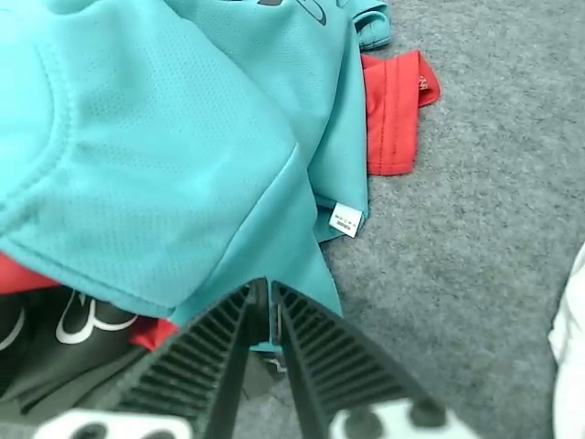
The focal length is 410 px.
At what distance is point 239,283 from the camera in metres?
0.133

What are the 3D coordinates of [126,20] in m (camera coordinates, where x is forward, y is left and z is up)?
(0.125, 0.050, 0.061)

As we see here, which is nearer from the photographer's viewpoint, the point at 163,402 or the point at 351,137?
the point at 163,402

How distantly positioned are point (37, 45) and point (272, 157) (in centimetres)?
7.1

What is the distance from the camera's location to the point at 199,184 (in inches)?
4.70

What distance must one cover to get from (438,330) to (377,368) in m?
0.112

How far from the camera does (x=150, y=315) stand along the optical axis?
112 millimetres

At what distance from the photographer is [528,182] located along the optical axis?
225 millimetres

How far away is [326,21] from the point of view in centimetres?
19.7

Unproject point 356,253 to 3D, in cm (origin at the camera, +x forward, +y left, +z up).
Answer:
(20.2, -3.2, -1.6)

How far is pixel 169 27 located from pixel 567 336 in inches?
7.91

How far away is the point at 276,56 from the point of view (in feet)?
0.590

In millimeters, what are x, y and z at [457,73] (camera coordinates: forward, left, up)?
(254, -102, 90)

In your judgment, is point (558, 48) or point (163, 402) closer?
point (163, 402)

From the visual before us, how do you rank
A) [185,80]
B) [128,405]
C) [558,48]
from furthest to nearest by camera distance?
[558,48]
[185,80]
[128,405]

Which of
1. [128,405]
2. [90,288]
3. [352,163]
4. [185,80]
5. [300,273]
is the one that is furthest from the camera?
[352,163]

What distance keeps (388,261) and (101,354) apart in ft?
0.427

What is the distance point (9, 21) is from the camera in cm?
11.2

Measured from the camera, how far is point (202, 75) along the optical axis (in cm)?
13.3

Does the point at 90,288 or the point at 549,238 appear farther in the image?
the point at 549,238

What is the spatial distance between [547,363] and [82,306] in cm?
19.4

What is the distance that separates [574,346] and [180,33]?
0.194 metres

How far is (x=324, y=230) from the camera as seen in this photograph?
0.637 feet
